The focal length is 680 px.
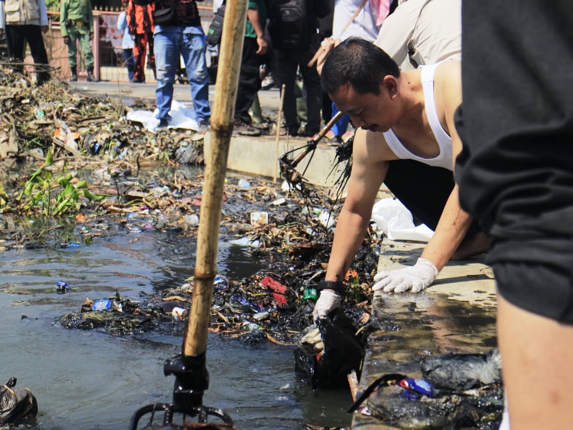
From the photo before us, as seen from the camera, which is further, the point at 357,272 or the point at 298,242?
the point at 298,242

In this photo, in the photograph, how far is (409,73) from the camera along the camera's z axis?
322cm

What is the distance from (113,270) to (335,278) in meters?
1.88

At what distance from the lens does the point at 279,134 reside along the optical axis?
742 cm

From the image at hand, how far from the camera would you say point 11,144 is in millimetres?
8453

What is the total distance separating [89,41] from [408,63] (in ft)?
38.4

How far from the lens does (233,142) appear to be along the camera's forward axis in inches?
316

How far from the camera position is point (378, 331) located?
9.27ft

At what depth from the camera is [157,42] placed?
8.03m

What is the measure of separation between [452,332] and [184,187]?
4.66m

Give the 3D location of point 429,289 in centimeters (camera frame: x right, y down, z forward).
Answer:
(72, 37, 339)

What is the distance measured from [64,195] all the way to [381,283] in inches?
142

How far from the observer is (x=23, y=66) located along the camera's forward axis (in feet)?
35.6

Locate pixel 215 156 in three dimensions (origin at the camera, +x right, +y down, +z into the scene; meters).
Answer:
(-0.16, -0.13, 1.55)

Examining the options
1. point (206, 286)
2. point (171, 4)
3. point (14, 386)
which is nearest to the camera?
point (206, 286)

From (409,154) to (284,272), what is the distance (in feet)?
4.32

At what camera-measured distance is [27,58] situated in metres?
15.9

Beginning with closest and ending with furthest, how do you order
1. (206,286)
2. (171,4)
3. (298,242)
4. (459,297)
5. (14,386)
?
(206,286) → (14,386) → (459,297) → (298,242) → (171,4)

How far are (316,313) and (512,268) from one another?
233cm

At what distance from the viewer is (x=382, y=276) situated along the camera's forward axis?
3363 millimetres

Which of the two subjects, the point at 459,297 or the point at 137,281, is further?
the point at 137,281

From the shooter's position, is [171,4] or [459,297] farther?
[171,4]

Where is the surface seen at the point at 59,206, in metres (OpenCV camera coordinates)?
(-1.98, -0.08, 5.92)
